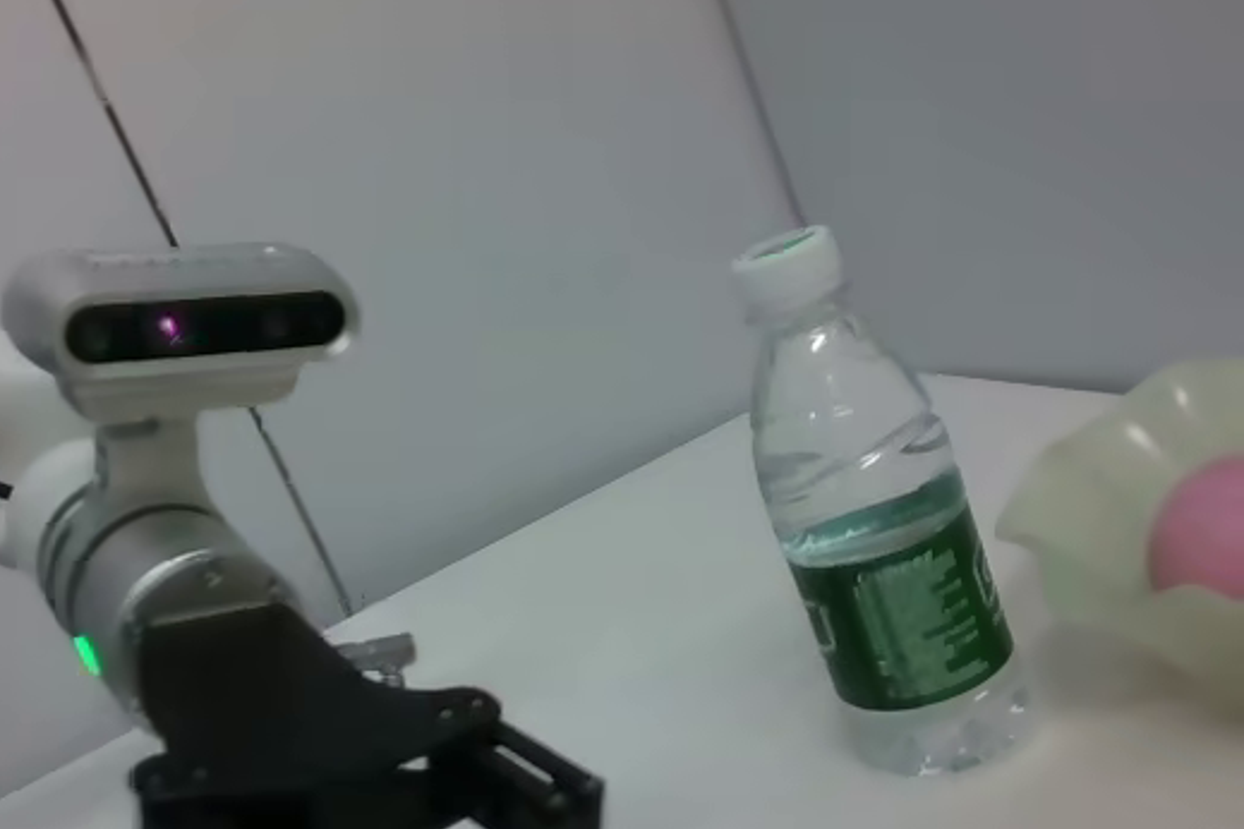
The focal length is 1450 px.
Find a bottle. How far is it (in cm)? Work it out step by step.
Location: (880, 547)
Opposite edges: (778, 237), (957, 771)
Size in pixels = √((957 - 778)² + (771 - 237)²) = 563 px
Actual size ≈ 17.9 cm
Distance = focal length × actual size / size in pixels = 1450 × 17.9 / 563 = 46.1 cm
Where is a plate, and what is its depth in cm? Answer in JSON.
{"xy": [1125, 511], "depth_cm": 51.3}
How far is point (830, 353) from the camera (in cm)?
44.0
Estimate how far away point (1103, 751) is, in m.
0.450
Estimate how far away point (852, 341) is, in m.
0.443
